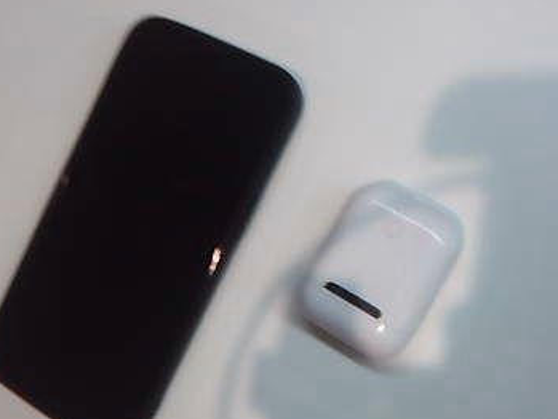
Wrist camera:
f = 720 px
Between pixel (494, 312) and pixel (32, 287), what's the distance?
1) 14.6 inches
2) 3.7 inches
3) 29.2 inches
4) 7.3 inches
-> 4)
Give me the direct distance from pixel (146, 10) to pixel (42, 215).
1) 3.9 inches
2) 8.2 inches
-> 1)
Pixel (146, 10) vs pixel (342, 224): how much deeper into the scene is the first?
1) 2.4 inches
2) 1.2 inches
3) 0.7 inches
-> 1)
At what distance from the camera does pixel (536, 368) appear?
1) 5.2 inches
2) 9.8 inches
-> 2)
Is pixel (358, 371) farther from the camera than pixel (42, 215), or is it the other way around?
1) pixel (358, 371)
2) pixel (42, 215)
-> 2)
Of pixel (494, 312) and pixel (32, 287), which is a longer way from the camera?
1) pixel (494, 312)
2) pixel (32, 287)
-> 2)
